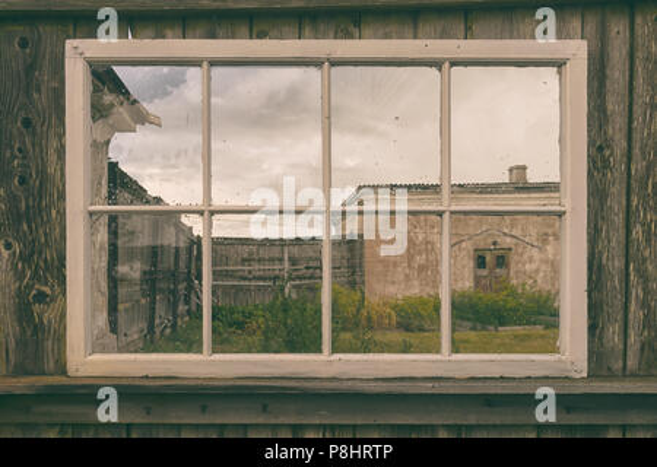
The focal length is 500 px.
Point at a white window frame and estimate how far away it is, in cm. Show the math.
Pixel: (329, 57)
Opposite edges: (66, 202), (583, 215)
Span in pixels = √((583 − 66)² + (215 − 202)²) = 517 px
Real span ≈ 120.2 cm
Depth = focal length × real span ÷ span in pixels = 500 × 120.2 ÷ 517 = 116.2 cm
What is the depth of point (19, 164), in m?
1.187
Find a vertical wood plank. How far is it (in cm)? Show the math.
Pixel: (330, 26)
Opposite edges: (301, 26), (359, 25)
Span in pixels = √((359 − 301)² + (26 − 25)²) = 58 px
Real span ≈ 13.7 cm
Depth = focal length × real span ÷ span in pixels = 500 × 13.7 ÷ 58 = 118.1 cm
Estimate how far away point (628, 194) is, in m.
1.168
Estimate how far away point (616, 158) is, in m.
1.168
